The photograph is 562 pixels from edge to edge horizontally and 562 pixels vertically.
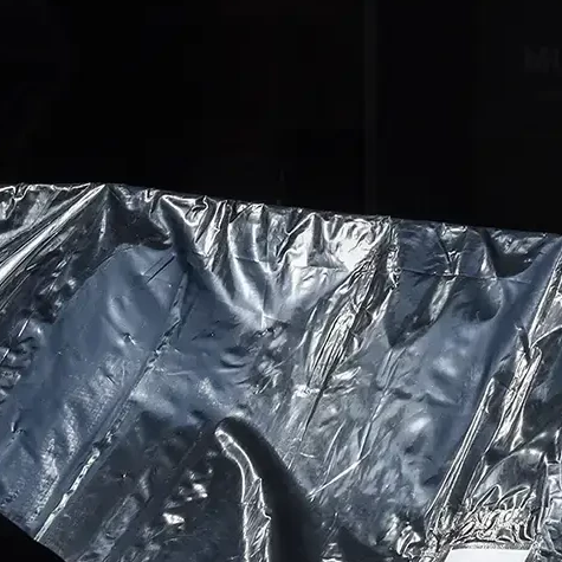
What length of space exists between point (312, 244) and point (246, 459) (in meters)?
0.72

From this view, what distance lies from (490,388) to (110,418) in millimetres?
1204

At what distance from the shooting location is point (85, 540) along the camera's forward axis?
9.89 metres

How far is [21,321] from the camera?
10885 mm

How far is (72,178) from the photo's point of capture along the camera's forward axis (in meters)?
18.6

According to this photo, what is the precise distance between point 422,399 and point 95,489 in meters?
0.90

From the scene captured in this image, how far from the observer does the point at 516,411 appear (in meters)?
9.20

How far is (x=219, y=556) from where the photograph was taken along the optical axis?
9525 mm

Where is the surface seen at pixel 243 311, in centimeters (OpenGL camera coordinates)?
(-8, -7, -1024)

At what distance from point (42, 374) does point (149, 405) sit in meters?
0.52

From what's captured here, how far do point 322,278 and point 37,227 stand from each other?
1432 mm

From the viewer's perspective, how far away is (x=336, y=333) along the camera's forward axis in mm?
9934

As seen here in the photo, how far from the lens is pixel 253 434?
980 cm

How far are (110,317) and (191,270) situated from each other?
0.23 meters

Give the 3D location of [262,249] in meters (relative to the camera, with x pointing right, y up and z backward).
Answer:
(-0.04, 0.07, -10.40)

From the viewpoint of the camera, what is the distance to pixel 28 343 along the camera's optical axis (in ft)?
35.4

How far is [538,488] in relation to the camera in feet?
29.1

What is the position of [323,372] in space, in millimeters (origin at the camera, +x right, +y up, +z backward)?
(90, -192, -9853)
